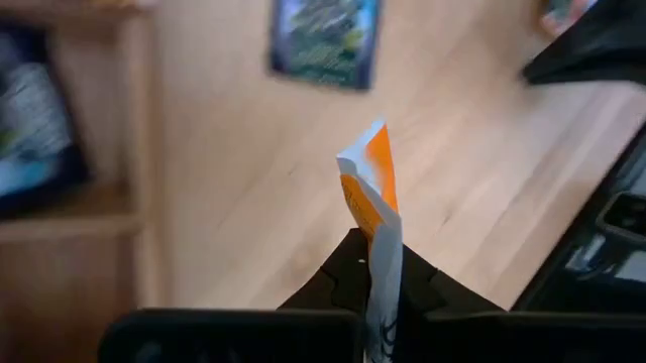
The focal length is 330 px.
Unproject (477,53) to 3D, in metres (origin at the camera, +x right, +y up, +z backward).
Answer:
(0.111, 0.095, -0.236)

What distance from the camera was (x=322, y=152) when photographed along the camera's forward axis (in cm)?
20.5

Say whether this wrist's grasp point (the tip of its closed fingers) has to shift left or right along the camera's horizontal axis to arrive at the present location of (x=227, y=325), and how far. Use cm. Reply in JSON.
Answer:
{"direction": "left", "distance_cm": 2.1}

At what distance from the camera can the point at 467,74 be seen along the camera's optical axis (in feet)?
0.776

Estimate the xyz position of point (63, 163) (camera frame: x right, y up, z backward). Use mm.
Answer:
(-112, 9, -138)

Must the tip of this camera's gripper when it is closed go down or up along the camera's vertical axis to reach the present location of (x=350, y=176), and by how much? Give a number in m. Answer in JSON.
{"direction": "up", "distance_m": 0.021}

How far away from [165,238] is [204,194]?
0.032 m

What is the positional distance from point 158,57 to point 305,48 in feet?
0.248

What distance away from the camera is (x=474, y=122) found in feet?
0.819

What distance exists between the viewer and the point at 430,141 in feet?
0.778

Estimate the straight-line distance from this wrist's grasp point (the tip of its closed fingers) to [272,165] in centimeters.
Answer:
9.9

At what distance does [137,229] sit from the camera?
172mm

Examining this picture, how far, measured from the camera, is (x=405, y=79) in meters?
0.217

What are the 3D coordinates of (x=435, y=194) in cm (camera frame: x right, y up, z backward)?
(8.4, -0.7, -25.0)

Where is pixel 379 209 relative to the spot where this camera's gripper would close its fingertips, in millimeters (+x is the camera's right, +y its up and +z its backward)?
(2, 13, 34)

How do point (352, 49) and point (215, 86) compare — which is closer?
point (215, 86)

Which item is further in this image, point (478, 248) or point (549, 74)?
point (478, 248)

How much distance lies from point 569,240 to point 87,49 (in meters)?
0.420

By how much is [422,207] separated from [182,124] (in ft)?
0.572

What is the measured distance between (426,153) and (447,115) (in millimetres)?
32

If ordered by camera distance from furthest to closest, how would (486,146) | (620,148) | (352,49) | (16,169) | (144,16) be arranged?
(620,148) → (486,146) → (352,49) → (144,16) → (16,169)

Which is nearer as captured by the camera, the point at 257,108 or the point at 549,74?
the point at 257,108

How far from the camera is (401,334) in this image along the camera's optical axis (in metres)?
0.065

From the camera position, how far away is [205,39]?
0.166 metres

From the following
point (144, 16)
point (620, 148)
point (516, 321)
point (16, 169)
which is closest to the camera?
point (516, 321)

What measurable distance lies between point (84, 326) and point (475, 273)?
28.7cm

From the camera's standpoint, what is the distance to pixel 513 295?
321mm
